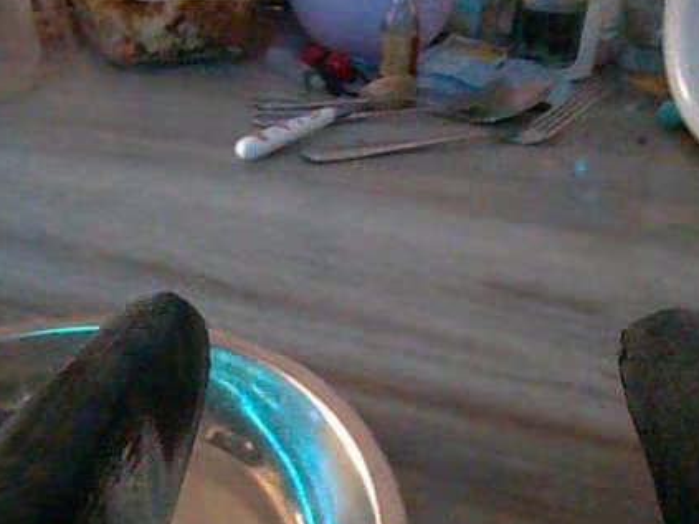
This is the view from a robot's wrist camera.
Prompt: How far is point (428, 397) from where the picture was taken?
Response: 7.6 inches

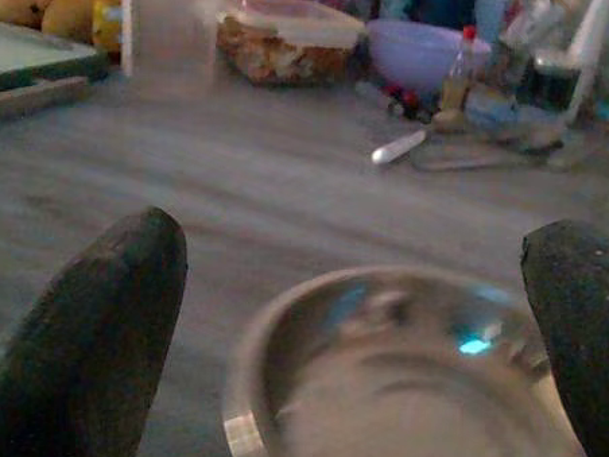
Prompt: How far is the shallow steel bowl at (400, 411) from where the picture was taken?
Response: 8.1 inches

